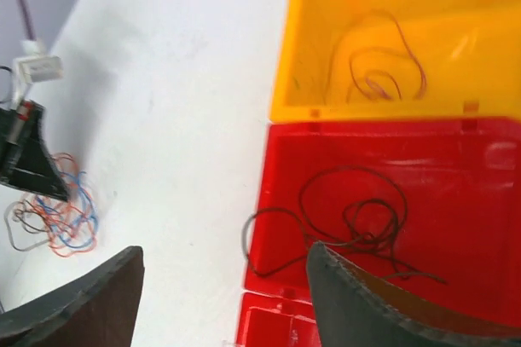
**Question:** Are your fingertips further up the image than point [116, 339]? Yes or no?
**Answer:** yes

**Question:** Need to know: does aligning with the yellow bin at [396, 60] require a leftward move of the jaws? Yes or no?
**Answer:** no

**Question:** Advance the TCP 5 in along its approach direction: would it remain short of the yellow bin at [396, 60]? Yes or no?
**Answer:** yes

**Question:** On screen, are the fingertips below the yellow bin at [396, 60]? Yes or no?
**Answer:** yes

